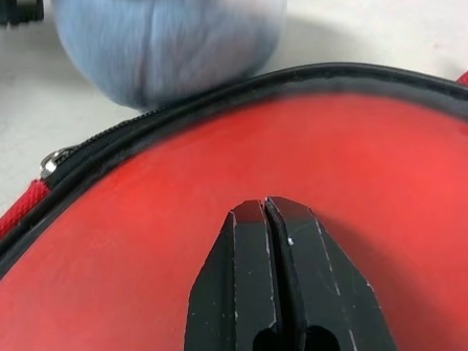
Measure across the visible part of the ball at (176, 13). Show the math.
True size ≈ 7.3 cm
Edges: (53, 13), (284, 13)
Size in the image = 284 - 53 = 231 px
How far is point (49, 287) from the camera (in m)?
0.108
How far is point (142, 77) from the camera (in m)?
0.130
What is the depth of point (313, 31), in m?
0.171
